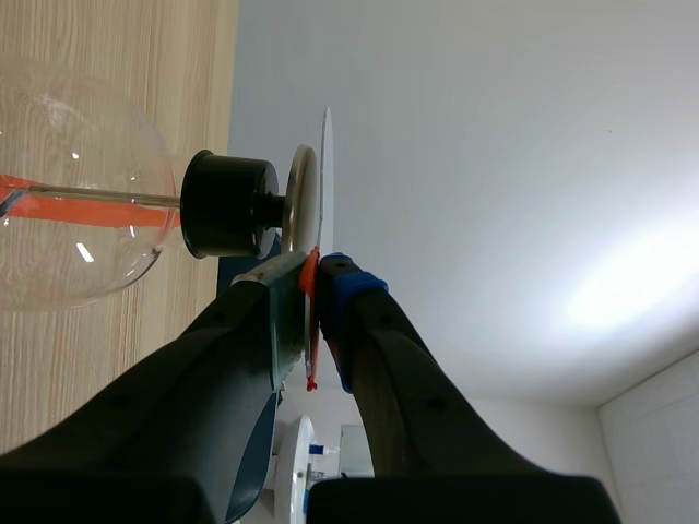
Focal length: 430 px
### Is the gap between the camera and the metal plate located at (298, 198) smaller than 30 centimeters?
yes

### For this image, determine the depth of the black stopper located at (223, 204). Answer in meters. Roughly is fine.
about 0.14 meters

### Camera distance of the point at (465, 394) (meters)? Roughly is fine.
about 2.70 meters

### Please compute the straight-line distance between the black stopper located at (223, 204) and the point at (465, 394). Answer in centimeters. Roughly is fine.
about 280 centimeters

